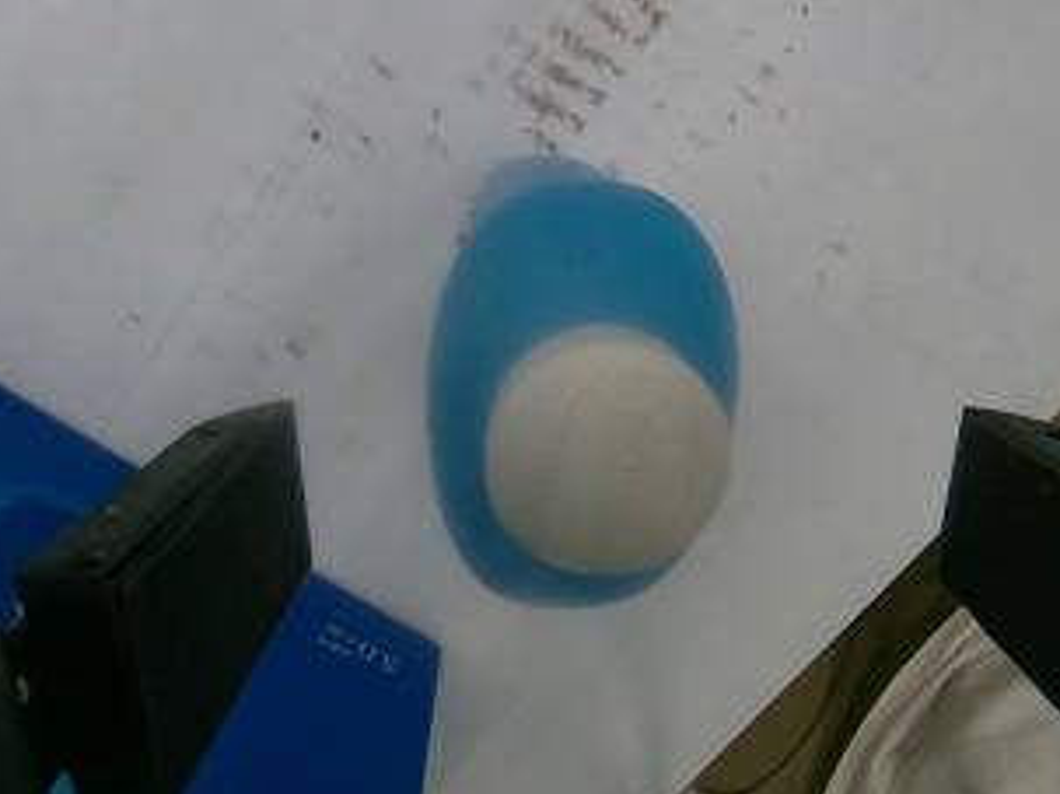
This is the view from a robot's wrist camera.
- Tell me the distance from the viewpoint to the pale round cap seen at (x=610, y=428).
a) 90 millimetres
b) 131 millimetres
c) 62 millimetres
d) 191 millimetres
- a
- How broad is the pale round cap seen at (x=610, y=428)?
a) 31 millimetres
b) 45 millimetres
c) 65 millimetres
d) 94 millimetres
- a
